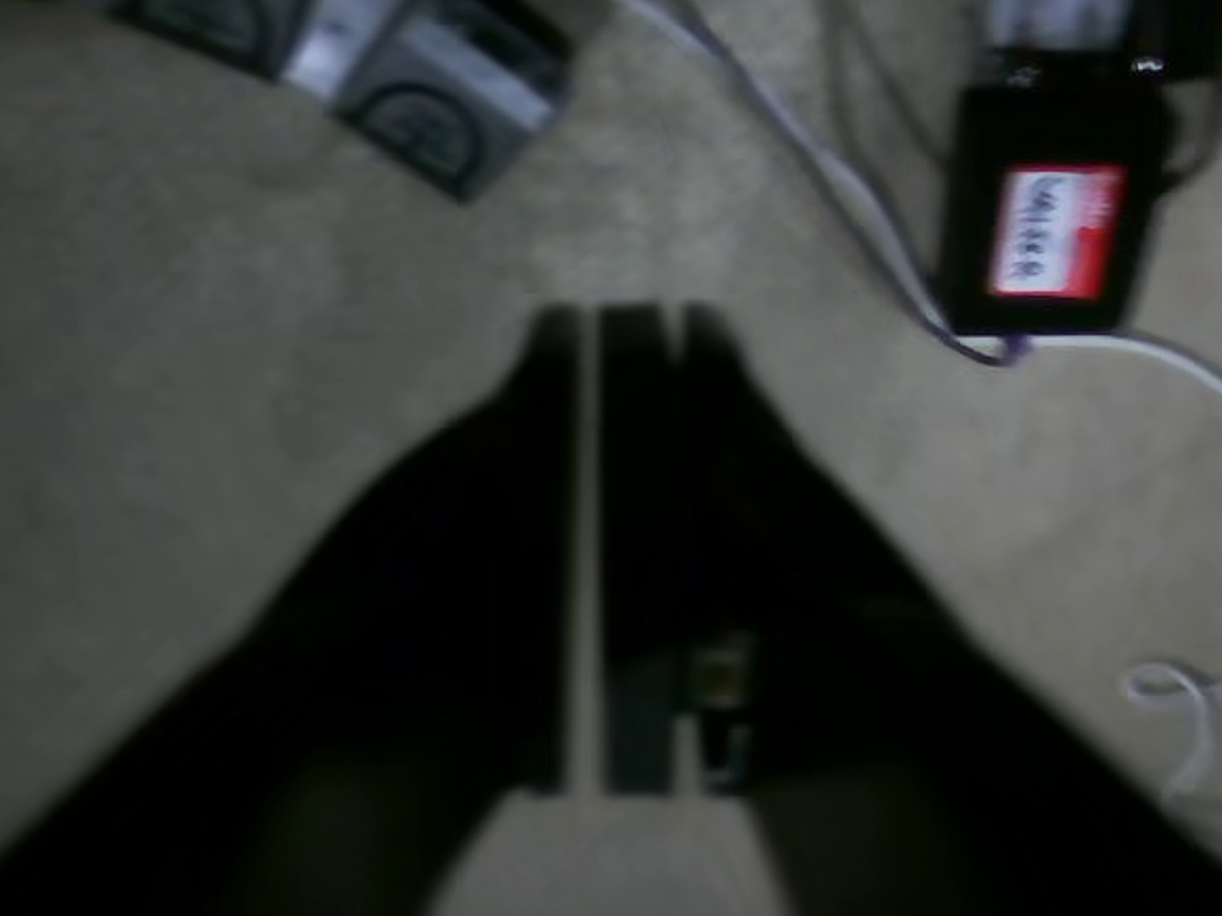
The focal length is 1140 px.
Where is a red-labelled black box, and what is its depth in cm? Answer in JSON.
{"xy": [1051, 208], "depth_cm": 56.6}
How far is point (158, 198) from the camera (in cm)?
67.5
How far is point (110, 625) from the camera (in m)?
0.933
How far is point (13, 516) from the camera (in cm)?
85.8
